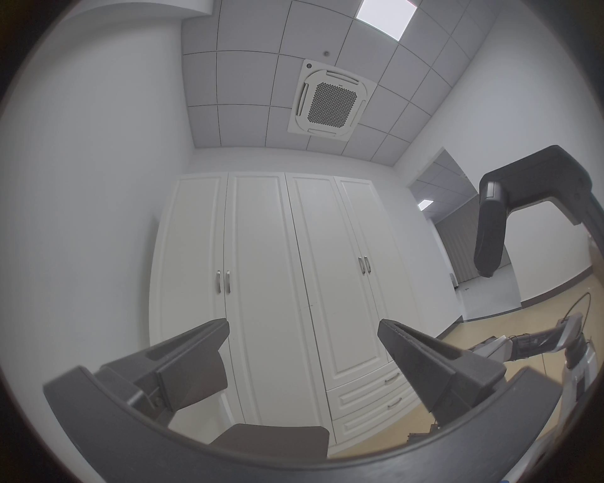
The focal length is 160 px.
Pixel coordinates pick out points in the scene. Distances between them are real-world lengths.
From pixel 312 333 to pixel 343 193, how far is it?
97.8 centimetres

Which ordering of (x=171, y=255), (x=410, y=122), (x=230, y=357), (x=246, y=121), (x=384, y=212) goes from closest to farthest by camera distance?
(x=230, y=357) < (x=171, y=255) < (x=384, y=212) < (x=246, y=121) < (x=410, y=122)

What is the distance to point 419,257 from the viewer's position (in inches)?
75.69

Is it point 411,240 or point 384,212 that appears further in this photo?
point 411,240

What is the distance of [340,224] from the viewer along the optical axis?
105.0cm

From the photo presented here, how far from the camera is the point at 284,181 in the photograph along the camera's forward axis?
3.581ft

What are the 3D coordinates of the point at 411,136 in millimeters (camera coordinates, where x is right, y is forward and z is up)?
(1911, 2184, 1840)

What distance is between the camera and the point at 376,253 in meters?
1.027

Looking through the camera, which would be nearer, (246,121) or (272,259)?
(272,259)

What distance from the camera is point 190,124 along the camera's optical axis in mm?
1455

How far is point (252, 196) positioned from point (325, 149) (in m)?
1.886

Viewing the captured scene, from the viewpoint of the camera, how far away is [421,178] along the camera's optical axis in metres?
3.176

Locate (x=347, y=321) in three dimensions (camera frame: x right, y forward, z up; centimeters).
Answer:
(23.6, 78.7, -41.6)

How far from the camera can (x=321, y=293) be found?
0.822m

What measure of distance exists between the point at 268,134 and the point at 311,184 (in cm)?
137.6

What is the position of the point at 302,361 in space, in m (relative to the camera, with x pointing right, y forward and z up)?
(0.001, 0.654, -0.553)

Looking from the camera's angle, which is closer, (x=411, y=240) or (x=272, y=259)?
(x=272, y=259)

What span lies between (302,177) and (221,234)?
2.284ft

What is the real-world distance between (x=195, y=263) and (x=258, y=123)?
189.2cm

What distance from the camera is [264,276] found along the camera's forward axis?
0.787 meters

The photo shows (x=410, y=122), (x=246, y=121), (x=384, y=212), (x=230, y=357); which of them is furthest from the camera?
(x=410, y=122)

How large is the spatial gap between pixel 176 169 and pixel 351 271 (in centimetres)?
183.0

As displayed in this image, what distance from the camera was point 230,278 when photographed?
2.422 ft
